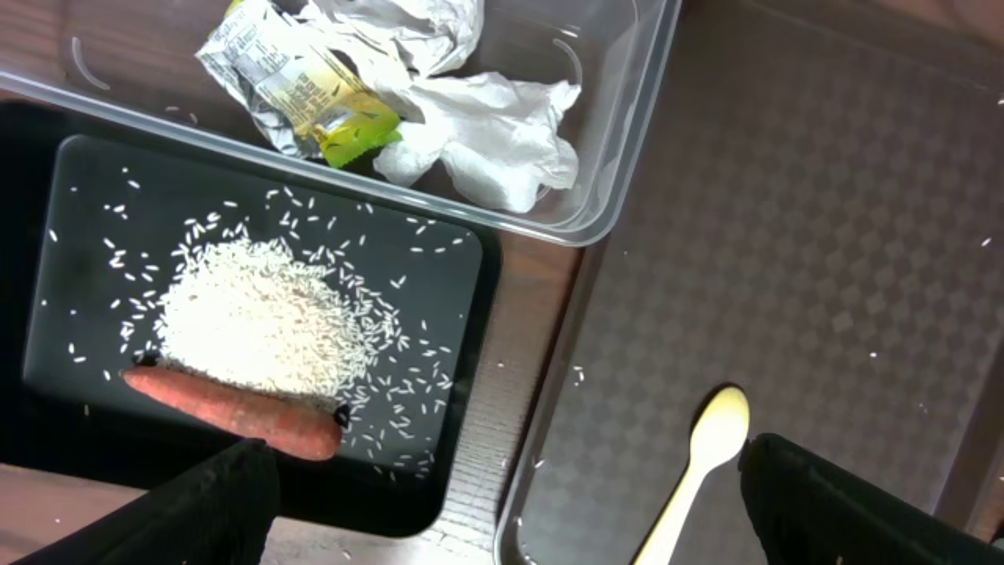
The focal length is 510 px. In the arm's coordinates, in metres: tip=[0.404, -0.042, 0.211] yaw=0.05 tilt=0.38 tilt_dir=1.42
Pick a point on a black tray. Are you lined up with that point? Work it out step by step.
Black tray: pixel (123, 441)
Spot straight below the gripper: (475, 309)
Offset right in the picture ≈ -0.213 m
Offset up in the picture ≈ -0.081 m
Picture right, in the arm's axes = (cos(yaw), sin(yaw)) = (cos(0.05), sin(0.05)) = (0.999, 0.050)
Picture up, in the arm's axes = (-sin(yaw), cos(yaw)) = (-0.050, 0.999)
Move = offset right × picture right + offset up × picture up = -0.213 × (0.999, 0.050) + (-0.081) × (-0.050, 0.999) = (-0.209, -0.092) m
New position = tip + move = (0.404, -0.042) + (-0.209, -0.092) = (0.195, -0.134) m
Distance to move = √((-0.209)² + (-0.092)²) = 0.228 m
Lined up (within 0.02 m)? 0.228 ≥ 0.02, so no
